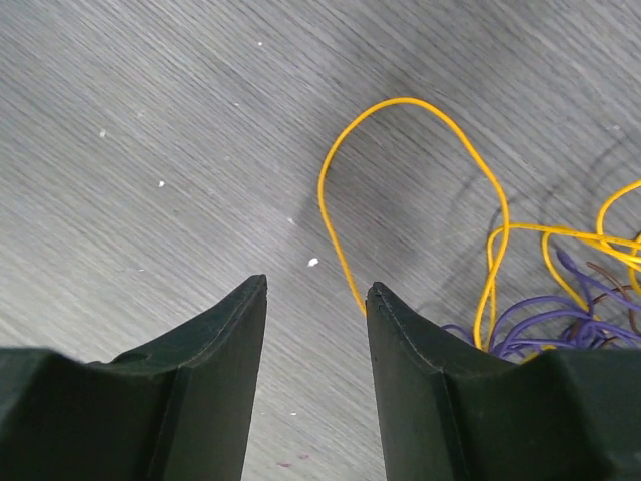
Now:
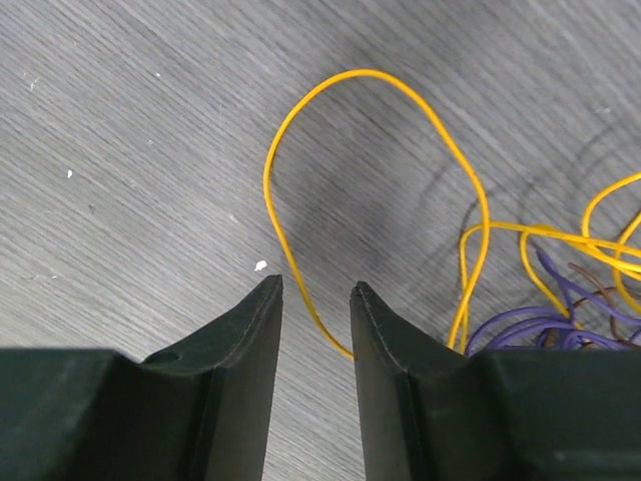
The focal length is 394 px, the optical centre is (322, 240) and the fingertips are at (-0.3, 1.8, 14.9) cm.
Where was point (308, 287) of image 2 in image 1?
[355, 282]
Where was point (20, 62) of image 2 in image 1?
[133, 97]
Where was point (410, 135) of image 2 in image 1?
[442, 151]
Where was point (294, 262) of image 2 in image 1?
[344, 259]
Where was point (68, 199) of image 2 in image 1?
[158, 205]
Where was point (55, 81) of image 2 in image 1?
[157, 111]
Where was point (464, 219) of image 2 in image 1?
[490, 223]
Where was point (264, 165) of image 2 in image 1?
[319, 177]
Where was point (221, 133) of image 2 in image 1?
[285, 150]
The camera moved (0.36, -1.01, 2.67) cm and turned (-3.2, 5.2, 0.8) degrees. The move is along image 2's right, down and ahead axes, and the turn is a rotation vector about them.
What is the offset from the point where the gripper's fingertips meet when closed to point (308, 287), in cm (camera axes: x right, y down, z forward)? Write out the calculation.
In image 1: (355, 282)
Lens distortion: small
Corrected for the turn = (355, 282) rotated by (3.2, -5.2, -0.8) degrees = (320, 260)
Parallax in y = 260 - 287 = -27 px
Pixels from centre = 260 - 240 = 20 px
Depth = (focal length · move down - pixels from centre · move ahead) / parallax = (394 · (-1.01) - 20 · 2.67) / (-27) = (-397.94 - 53.4) / (-27) = -451.34 / (-27) = 16.7 cm
Right of the camera = (x - centre x) · depth / focal length = (308 - 322) · 16.7 / 394 = -0.6 cm
Down from the camera = (y - centre y) · depth / focal length = (287 - 240) · 16.7 / 394 = 2.0 cm
Offset = (right, down, depth) - fingertips = (-0.6, 2.0, 16.7) - (-0.3, 1.8, 14.9) = (-0.3, 0.2, 1.8) cm
Between the fingers? maybe
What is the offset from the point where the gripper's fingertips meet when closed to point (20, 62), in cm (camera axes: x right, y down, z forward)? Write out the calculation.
In image 1: (133, 97)
Lens distortion: small
Corrected for the turn = (133, 97) rotated by (3.2, -5.2, -0.8) degrees = (79, 67)
Parallax in x = 79 - 20 = 59 px
Pixels from centre = 79 - 322 = -243 px
Depth = (focal length · move right - pixels from centre · move ahead) / parallax = (394 · 0.36 - (-243) · 2.67) / 59 = (141.84 - (-648.81)) / 59 = 790.65 / 59 = 13.4 cm
Right of the camera = (x - centre x) · depth / focal length = (20 - 322) · 13.4 / 394 = -10.3 cm
Down from the camera = (y - centre y) · depth / focal length = (62 - 240) · 13.4 / 394 = -6.1 cm
Offset = (right, down, depth) - fingertips = (-10.3, -6.1, 13.4) - (-0.3, 1.8, 14.9) = (-10.0, -7.9, -1.5) cm
Between the fingers? no
